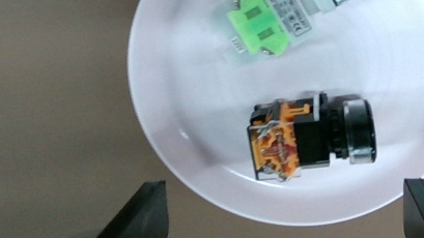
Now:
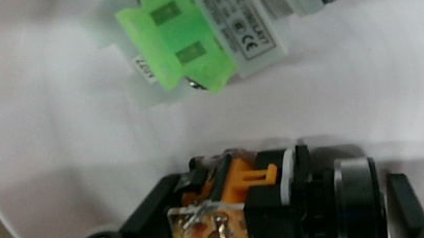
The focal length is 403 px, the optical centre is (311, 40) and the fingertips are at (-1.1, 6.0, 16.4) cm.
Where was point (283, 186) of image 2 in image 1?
[315, 112]
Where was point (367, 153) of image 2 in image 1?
[363, 97]
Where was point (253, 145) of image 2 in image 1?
[293, 96]
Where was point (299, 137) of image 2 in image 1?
[321, 90]
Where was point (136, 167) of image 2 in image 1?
[220, 111]
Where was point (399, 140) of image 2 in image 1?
[383, 90]
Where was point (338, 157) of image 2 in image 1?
[345, 100]
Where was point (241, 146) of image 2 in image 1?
[285, 96]
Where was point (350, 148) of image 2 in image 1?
[353, 96]
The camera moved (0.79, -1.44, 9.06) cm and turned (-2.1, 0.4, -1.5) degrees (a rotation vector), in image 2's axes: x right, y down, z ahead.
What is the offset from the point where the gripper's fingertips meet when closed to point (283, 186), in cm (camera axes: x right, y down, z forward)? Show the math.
In image 1: (315, 112)
Lens distortion: small
Corrected for the turn = (315, 112) rotated by (2.1, -0.4, 1.5) degrees = (310, 97)
Disparity in y = 97 - 186 = -89 px
Pixels from centre = 97 - 40 = 57 px
Depth = (focal length × move down - pixels from centre × move ahead) / disparity = (403 × (-1.44) - 57 × 9.06) / (-89) = (-580.32 - 516.42) / (-89) = -1096.74 / (-89) = 12.3 cm
Right of the camera = (x - centre x) × depth / focal length = (283 - 311) × 12.3 / 403 = -0.9 cm
Down from the camera = (y - centre y) × depth / focal length = (186 - 40) × 12.3 / 403 = 4.5 cm
Offset = (right, down, depth) - fingertips = (-0.9, 4.5, 12.3) - (-1.1, 6.0, 16.4) = (0.2, -1.5, -4.1) cm
Would the fingertips close on that exact spot? no
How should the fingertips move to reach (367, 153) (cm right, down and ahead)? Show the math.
In image 1: (363, 97)
Lens distortion: small
Corrected for the turn = (363, 97) rotated by (2.1, -0.4, 1.5) degrees = (359, 83)
Disparity in y = 83 - 153 = -70 px
Pixels from centre = 83 - 40 = 43 px
Depth = (focal length × move down - pixels from centre × move ahead) / disparity = (403 × (-1.44) - 43 × 9.06) / (-70) = (-580.32 - 389.58) / (-70) = -969.9 / (-70) = 13.9 cm
Right of the camera = (x - centre x) × depth / focal length = (367 - 311) × 13.9 / 403 = 1.9 cm
Down from the camera = (y - centre y) × depth / focal length = (153 - 40) × 13.9 / 403 = 3.9 cm
Offset = (right, down, depth) - fingertips = (1.9, 3.9, 13.9) - (-1.1, 6.0, 16.4) = (3.0, -2.1, -2.5) cm
Would the fingertips close on that exact spot? no
